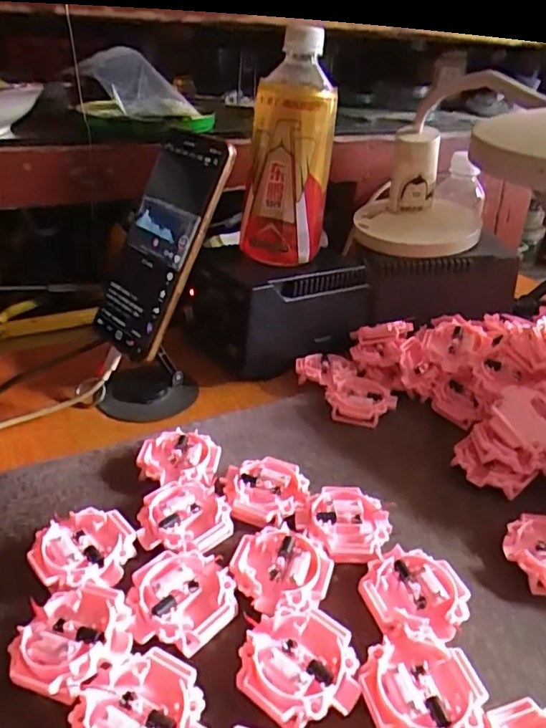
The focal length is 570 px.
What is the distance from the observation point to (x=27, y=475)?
0.371 meters

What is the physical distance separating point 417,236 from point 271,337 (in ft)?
0.790

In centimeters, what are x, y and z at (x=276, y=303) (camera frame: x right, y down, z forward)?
(0.3, -5.1, 47.4)

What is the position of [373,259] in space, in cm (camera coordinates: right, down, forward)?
(9.9, -10.3, 55.8)

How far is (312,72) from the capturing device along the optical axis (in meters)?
0.462

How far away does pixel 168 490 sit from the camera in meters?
0.351

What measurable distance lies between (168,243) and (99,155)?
0.156m

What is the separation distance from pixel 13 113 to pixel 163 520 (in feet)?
1.149

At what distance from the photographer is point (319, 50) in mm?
474

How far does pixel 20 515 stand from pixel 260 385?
220mm

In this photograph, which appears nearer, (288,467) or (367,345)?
(288,467)

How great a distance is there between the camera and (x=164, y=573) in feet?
0.969

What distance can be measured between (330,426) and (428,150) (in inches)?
12.65

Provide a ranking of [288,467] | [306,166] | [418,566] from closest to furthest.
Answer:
[418,566]
[288,467]
[306,166]

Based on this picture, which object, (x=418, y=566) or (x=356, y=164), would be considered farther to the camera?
(x=356, y=164)

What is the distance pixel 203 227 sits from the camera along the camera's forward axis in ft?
1.325

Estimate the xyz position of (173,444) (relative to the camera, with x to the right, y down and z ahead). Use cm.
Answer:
(-6.9, 5.6, 39.3)

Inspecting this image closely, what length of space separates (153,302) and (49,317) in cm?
20.6

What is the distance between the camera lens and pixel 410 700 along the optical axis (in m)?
0.245

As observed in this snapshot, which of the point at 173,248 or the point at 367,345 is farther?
the point at 367,345

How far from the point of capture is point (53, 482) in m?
0.367

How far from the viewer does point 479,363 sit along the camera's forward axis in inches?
17.23

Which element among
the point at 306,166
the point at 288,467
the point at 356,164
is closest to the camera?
the point at 288,467
